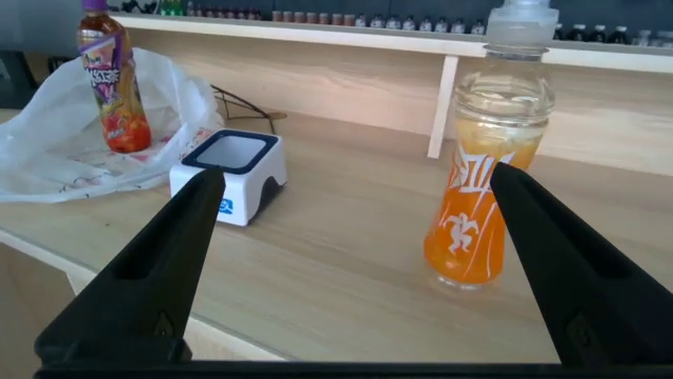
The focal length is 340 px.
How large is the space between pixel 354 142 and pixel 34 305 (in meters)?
1.11

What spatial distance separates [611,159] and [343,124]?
446 millimetres

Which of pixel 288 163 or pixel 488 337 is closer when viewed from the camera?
pixel 488 337

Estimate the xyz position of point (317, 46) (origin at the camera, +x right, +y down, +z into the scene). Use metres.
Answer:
(-0.035, -0.272, 0.662)

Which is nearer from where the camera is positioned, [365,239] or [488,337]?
[488,337]

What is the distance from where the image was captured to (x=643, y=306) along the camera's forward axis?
0.07 metres

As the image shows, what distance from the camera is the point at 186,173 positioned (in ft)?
1.24

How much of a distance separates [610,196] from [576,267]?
0.49m

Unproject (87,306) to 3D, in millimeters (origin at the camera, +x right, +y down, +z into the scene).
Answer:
(-48, 23, 68)

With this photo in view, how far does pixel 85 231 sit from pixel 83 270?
0.06 m

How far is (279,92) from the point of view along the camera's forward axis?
747mm

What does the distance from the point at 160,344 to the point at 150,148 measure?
57.4cm

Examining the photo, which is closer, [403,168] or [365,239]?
[365,239]

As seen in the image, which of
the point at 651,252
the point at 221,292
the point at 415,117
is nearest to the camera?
the point at 221,292

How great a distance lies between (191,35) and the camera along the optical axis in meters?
0.77

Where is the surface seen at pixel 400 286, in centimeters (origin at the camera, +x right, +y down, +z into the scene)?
(5.9, 8.9, 31.6)

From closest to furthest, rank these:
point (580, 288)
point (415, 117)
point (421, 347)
point (580, 288) → point (421, 347) → point (415, 117)

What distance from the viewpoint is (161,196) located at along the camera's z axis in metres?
0.43

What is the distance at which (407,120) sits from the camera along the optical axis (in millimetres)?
655

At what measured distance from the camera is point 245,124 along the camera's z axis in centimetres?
68.7

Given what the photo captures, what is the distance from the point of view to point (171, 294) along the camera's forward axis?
0.268 feet

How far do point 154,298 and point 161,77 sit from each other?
59.4 centimetres

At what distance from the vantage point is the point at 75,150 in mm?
546
